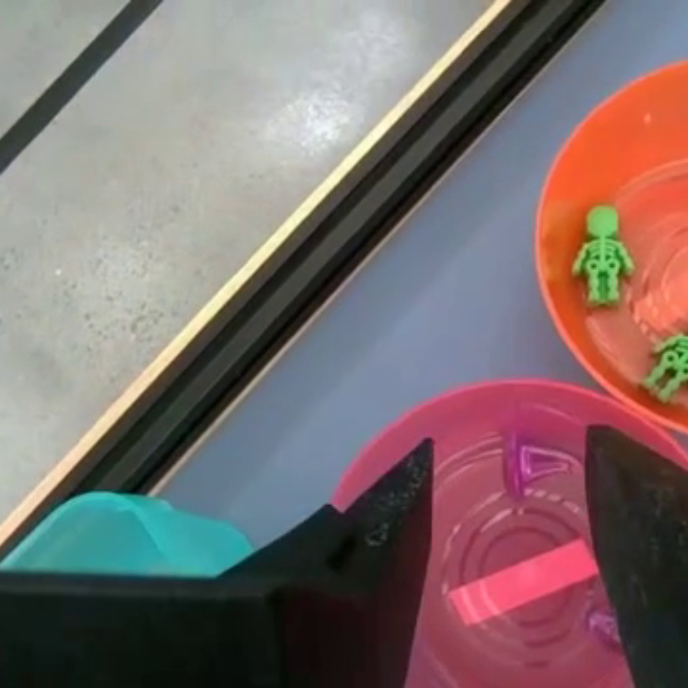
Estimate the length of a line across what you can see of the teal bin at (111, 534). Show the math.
Real size: about 6.6 cm
Opposite edges: (32, 531), (242, 538)
Apparent size = sqrt((242 - 32)^2 + (538 - 531)^2) = 210 px
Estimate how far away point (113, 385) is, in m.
1.18
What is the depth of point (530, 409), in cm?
18.7
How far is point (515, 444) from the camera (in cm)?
20.6
